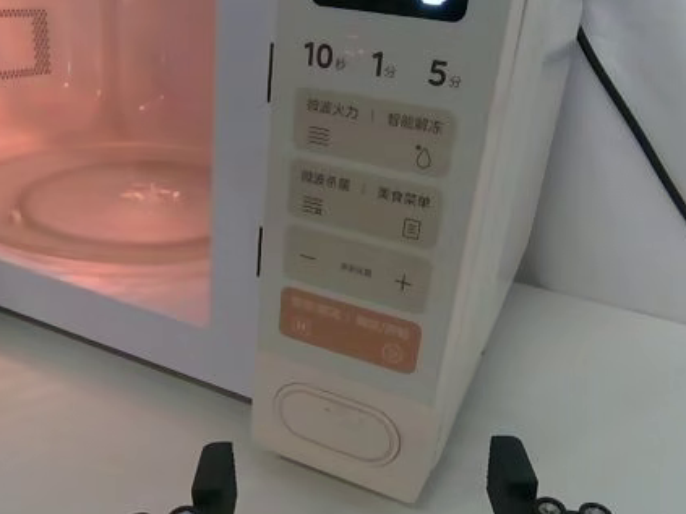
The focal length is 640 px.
closest between the point at <47, 362> and the point at <417, 77>	the point at <417, 77>
farther of the point at <341, 501> and the point at <282, 231>	the point at <341, 501>
direct distance the point at <143, 266>–the point at <47, 362>	7.6 cm
the point at <143, 266> camera depth	37.9 cm
more distant of the point at <683, 83> / the point at <51, 300>	the point at <683, 83>
